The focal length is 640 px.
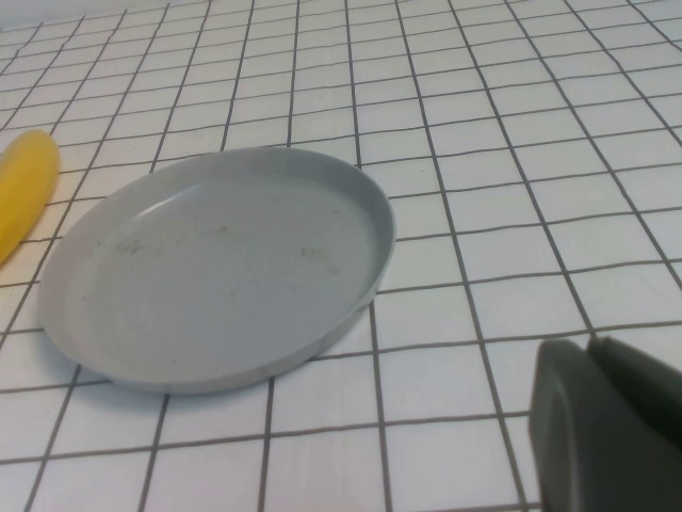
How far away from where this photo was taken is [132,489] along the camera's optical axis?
0.265 metres

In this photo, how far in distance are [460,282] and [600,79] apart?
22.6 cm

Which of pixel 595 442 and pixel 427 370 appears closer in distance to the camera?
pixel 595 442

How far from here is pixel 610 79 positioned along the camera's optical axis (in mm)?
456

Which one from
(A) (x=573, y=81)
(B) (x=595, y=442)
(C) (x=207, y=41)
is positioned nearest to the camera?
(B) (x=595, y=442)

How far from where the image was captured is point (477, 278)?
328 mm

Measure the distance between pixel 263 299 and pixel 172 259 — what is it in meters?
0.070

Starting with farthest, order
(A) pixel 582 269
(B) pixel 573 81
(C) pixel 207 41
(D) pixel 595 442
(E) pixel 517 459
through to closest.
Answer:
(C) pixel 207 41
(B) pixel 573 81
(A) pixel 582 269
(E) pixel 517 459
(D) pixel 595 442

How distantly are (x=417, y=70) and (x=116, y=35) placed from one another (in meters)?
0.333

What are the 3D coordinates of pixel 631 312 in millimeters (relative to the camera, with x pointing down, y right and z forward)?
(19, 134, 298)

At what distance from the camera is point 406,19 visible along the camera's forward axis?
57.9cm

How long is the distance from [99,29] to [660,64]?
0.533 meters

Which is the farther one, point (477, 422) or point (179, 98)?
point (179, 98)

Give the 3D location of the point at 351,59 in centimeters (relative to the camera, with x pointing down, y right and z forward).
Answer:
(-17.4, 1.0, 53.5)

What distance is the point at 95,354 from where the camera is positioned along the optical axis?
322 mm

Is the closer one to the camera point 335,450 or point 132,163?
point 335,450

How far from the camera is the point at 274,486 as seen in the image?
256 mm

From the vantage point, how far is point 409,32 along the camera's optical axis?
556 mm

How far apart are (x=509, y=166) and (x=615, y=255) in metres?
0.095

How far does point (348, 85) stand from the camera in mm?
501

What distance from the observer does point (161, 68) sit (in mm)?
578

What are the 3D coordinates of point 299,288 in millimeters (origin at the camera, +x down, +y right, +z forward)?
(10, -20, 338)

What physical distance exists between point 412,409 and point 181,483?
10.0cm
